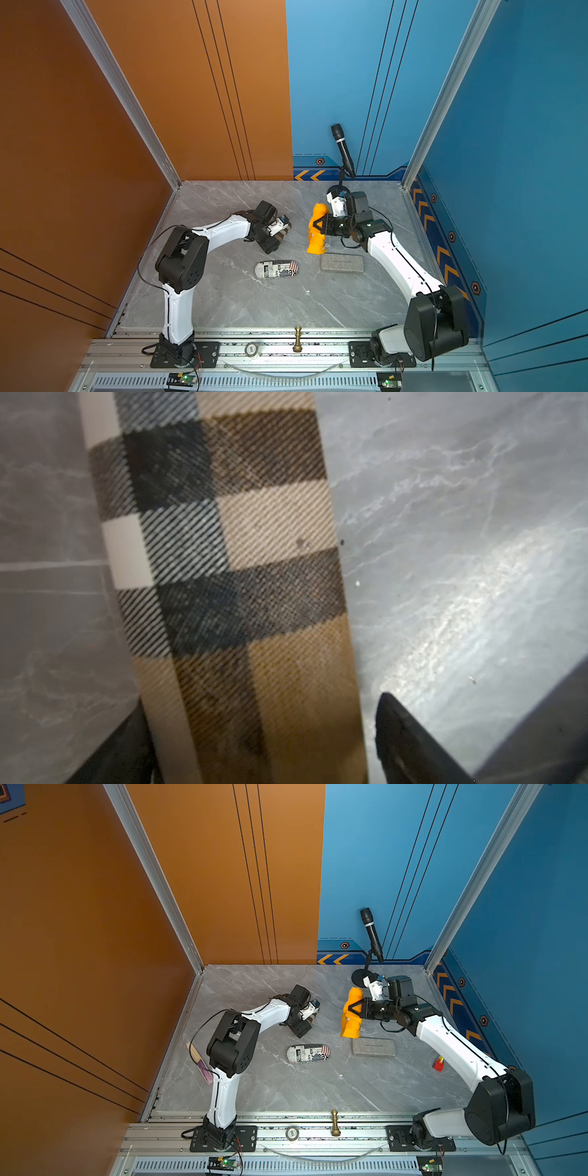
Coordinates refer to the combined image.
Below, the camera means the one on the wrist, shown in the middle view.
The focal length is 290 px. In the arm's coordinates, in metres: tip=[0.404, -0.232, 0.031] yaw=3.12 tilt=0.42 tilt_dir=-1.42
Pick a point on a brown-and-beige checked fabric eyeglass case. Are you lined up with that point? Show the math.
Brown-and-beige checked fabric eyeglass case: pixel (225, 525)
Going straight down, the gripper lands at: (275, 686)
Offset right in the picture: about -0.008 m
Offset up in the picture: about 0.057 m
Picture right, in the arm's axes = (cos(yaw), sin(yaw)) = (cos(3.12), sin(3.12)) = (-1.000, 0.022)
Picture up, in the arm's axes = (-sin(yaw), cos(yaw)) = (-0.022, -1.000)
Move = offset right * picture right + offset up * picture up = -0.008 * (-1.000, 0.022) + 0.057 * (-0.022, -1.000) = (0.007, -0.057) m
New position = tip + move = (0.404, -0.232) + (0.007, -0.057) = (0.411, -0.289) m
Length of the move = sqrt(0.007^2 + (-0.057)^2) = 0.057 m
Lined up (within 0.02 m)? 0.057 >= 0.02, so no
